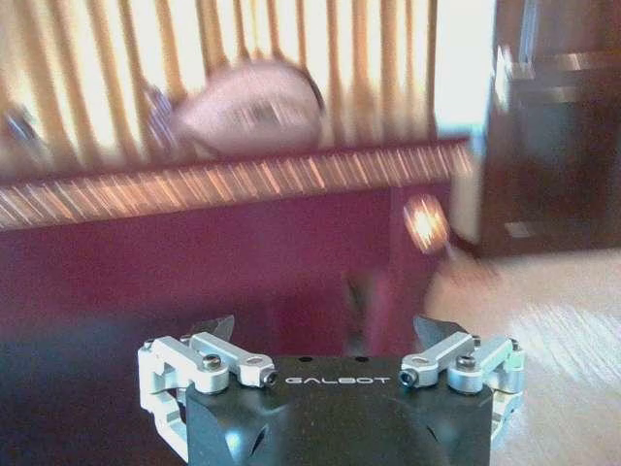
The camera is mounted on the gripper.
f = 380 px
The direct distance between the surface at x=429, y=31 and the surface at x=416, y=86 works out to 0.33 meters.
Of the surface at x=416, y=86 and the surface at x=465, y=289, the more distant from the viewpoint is the surface at x=416, y=86.
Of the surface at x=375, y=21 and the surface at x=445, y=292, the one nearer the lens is the surface at x=445, y=292.
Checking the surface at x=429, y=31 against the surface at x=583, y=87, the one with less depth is the surface at x=583, y=87.
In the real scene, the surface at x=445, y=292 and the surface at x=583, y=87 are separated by 1.11 meters, point to point.
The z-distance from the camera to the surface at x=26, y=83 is 1.99 meters.
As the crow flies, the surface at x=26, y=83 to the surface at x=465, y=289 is 2.45 meters.
